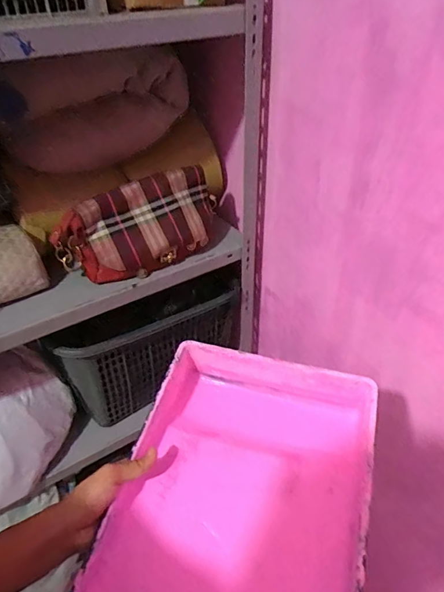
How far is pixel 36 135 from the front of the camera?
0.914 metres

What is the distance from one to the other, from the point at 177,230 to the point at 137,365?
37.3 cm

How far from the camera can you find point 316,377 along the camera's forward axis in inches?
22.87

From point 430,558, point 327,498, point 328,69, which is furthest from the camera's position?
point 430,558

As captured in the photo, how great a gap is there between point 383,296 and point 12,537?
2.195 feet

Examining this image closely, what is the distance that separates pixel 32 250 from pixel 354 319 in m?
0.664

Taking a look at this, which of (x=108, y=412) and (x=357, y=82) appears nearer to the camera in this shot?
(x=357, y=82)

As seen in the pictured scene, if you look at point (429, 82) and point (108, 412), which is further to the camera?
point (108, 412)

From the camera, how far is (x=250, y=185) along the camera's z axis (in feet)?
3.067

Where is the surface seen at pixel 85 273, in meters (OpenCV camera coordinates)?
(-0.282, -0.045, 0.865)

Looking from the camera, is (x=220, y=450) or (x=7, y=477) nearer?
(x=220, y=450)

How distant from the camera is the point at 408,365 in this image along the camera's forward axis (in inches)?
31.42

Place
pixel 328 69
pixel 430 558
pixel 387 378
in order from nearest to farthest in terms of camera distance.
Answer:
pixel 328 69, pixel 387 378, pixel 430 558

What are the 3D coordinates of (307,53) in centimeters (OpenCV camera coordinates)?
(14.8, -41.8, 72.0)

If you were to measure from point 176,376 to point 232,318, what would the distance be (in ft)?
1.700

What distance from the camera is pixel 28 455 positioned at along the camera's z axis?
3.120 ft

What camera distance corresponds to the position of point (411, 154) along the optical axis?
0.608 meters

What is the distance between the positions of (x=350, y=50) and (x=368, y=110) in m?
0.092

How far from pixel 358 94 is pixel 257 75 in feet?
0.700

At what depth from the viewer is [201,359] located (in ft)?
2.047

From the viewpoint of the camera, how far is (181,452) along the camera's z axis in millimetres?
555

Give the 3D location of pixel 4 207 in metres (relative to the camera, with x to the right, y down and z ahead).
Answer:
(-0.427, -0.174, 0.826)

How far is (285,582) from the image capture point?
445 millimetres
